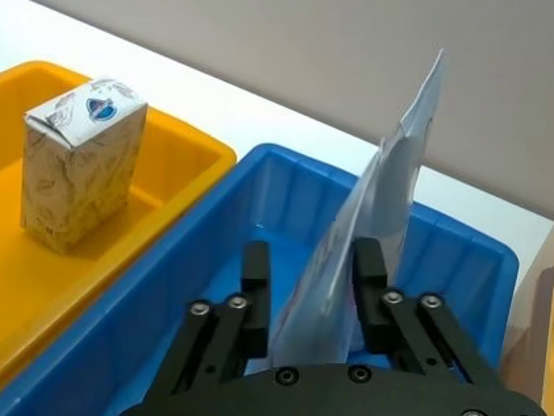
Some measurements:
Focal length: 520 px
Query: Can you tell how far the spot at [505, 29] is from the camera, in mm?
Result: 367
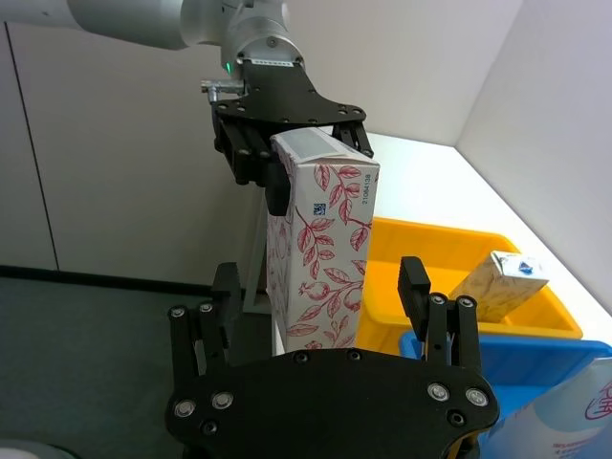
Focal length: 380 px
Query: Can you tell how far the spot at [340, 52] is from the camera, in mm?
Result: 822
